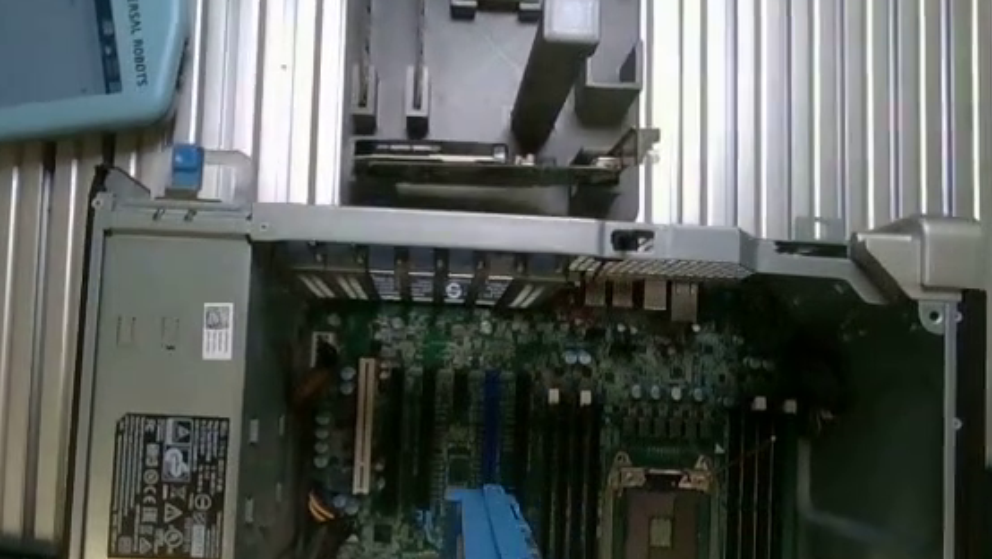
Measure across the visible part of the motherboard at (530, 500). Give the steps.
Actual size ≈ 30.6 cm
Endpoints: (310, 500), (779, 500)
Size in pixels = 779 - 310 = 469 px
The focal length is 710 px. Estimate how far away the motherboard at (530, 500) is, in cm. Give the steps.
Depth = focal length · actual size / size in pixels = 710 · 30.6 / 469 = 46.3 cm
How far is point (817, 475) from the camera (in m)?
0.455
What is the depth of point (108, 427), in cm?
31.3
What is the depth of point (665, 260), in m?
0.323
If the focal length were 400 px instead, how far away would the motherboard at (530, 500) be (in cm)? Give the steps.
Depth = focal length · actual size / size in pixels = 400 · 30.6 / 469 = 26.1 cm
